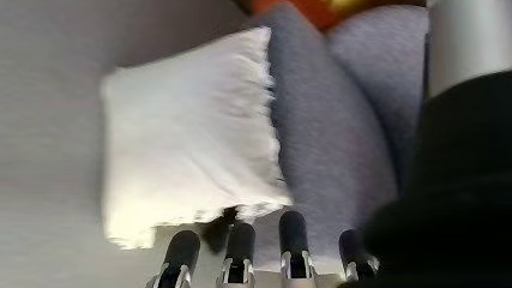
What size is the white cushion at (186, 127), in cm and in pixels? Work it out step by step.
Physical size ≈ 36.4 cm
Opposite edges: (178, 55), (198, 221)
Apparent size = √((198 − 178)² + (221 − 55)²) = 167 px
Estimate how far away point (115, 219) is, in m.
0.786
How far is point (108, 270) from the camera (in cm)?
80.2
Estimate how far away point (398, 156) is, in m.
1.205
